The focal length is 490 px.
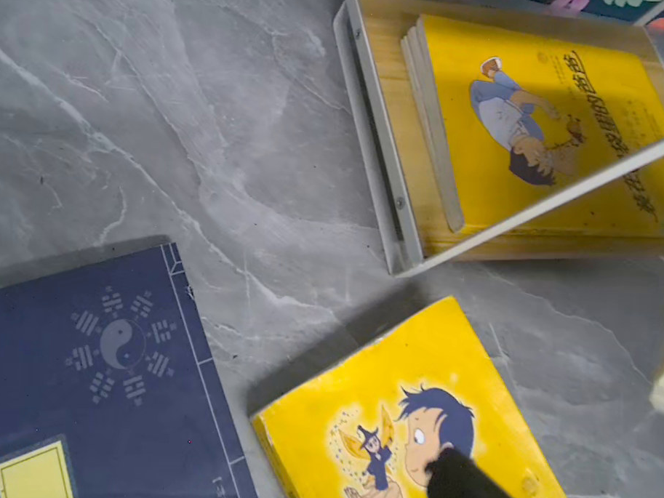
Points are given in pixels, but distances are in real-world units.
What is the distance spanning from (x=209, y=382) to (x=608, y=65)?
383 millimetres

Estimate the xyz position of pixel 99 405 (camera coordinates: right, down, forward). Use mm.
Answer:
(-117, 74, 231)

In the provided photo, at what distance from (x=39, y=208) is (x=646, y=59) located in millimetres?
502

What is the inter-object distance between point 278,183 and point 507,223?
13.9 centimetres

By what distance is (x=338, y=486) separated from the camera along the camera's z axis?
0.277 meters

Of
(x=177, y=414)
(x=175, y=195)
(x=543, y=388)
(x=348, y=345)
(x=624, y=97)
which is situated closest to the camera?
(x=177, y=414)

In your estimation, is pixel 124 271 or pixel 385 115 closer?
pixel 124 271

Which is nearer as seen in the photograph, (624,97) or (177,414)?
(177,414)

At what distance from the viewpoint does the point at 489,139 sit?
35.4 centimetres

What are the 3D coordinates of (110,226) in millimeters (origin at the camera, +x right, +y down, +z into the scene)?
(-133, -12, 271)

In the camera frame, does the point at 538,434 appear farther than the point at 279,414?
Yes

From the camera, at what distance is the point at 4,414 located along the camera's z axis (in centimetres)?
20.7

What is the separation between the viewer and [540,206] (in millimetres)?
253

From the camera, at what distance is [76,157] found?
0.272 m

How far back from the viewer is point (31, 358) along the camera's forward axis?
0.721 ft

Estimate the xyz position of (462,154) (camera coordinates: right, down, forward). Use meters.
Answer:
(0.078, -0.058, 0.340)

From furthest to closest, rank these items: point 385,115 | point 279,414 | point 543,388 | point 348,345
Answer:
point 543,388, point 385,115, point 348,345, point 279,414

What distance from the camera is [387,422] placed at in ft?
0.987

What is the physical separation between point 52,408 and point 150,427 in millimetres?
50

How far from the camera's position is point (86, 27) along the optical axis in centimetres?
30.2

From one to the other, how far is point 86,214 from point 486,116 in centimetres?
26.9

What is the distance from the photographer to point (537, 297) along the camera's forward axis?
0.402 m

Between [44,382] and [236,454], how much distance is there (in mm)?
106
